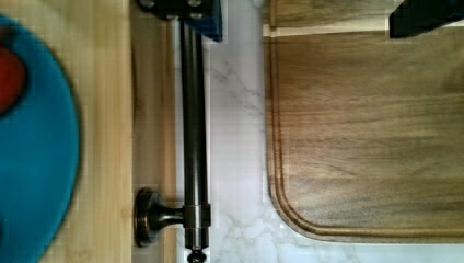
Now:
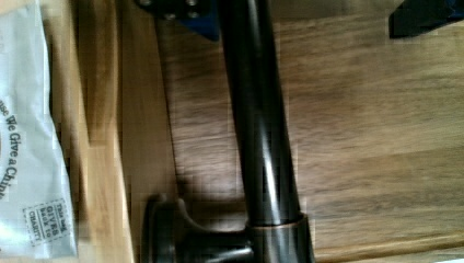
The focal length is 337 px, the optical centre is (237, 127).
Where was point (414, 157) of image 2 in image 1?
out of view
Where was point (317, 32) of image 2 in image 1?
[451, 101]
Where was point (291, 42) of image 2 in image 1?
[434, 105]
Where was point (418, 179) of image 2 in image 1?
out of view
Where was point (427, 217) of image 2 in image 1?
out of view
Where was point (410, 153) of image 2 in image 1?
out of view
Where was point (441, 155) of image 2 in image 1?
out of view
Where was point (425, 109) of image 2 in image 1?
out of view
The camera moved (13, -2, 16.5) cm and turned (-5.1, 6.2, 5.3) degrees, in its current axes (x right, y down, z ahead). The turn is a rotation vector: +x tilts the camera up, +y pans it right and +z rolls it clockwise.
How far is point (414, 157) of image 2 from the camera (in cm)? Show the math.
Match in image 1: out of view, so can't triangulate
Estimated depth ≈ 20.4 cm
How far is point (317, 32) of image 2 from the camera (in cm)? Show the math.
Match in image 1: (451, 101)
Lens distortion: small
Corrected for the turn = (451, 101) rotated by (5.1, -6.2, -5.3) degrees = (401, 56)
Shift in x = 401 - 317 = 84 px
Pixels from centre = 401 - 237 = 164 px
Depth = (focal length · move right - pixels from centre · move ahead) / shift = (337 · 13 - 164 · 16.5) / 84 = (4381 - 2706) / 84 = 1675 / 84 = 19.9 cm
